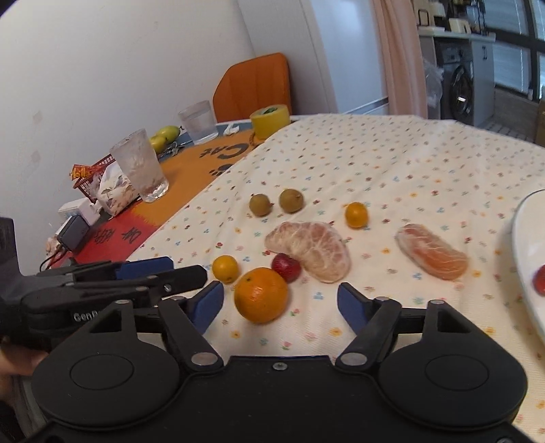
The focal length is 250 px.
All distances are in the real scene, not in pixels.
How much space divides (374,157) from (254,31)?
1.086 meters

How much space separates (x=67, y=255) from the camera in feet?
1.272

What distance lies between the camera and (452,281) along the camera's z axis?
165 mm

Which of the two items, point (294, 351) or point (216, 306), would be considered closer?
point (216, 306)

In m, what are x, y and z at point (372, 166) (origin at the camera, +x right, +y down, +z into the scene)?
(0.122, -0.078, 0.315)

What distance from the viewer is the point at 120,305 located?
77 millimetres

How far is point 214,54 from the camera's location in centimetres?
102.2

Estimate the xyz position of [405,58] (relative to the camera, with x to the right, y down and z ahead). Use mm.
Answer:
(556, -739, 844)

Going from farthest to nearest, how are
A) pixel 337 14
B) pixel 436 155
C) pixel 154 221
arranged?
pixel 337 14 → pixel 154 221 → pixel 436 155

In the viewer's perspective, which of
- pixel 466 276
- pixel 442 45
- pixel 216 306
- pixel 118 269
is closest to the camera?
pixel 216 306

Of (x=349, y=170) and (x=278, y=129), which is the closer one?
(x=349, y=170)

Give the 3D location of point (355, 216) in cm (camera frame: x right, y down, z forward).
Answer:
(7.1, -0.8, 23.3)

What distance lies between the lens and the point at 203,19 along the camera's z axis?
89.7 centimetres

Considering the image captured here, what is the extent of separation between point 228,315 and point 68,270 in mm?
157

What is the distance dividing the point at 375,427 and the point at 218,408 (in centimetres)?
3.2

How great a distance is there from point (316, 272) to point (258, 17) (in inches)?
47.23

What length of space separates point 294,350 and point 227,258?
10.4 centimetres

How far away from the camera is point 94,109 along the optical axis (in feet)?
2.717

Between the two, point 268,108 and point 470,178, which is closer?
point 470,178

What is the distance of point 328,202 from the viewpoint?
0.922 ft

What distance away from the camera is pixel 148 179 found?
0.406 m

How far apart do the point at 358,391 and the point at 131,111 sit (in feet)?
4.176

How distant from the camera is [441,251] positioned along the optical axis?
0.552 ft
